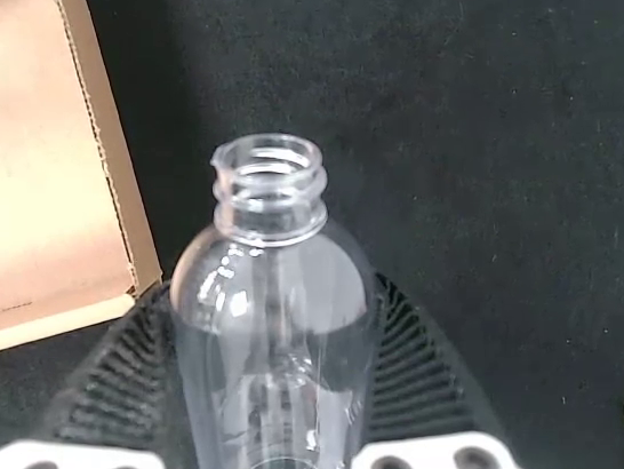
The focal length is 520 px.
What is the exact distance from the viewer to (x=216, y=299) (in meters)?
0.111

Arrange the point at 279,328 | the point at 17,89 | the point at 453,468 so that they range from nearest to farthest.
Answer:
the point at 453,468 → the point at 279,328 → the point at 17,89

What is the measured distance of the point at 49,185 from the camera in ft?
0.669

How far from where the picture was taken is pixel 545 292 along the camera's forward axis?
0.233 meters

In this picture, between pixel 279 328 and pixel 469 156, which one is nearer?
pixel 279 328

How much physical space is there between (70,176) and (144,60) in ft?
0.183

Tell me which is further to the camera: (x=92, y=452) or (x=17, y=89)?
(x=17, y=89)

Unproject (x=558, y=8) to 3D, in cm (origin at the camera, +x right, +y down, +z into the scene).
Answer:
(10.5, -9.6, 22.4)

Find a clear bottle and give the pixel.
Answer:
[268, 217]

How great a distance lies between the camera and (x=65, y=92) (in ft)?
0.666

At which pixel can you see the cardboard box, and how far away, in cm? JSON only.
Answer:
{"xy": [29, 160], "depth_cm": 20.3}

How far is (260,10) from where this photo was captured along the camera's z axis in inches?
8.33

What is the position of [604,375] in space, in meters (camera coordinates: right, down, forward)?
(0.131, 0.063, 0.239)

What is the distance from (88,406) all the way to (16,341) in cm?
9.9

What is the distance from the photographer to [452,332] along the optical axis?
0.755ft

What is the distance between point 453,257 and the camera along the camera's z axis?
227 millimetres

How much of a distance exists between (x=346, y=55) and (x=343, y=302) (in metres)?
0.135

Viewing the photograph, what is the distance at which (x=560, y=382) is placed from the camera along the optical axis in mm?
237

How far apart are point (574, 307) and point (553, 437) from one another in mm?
59
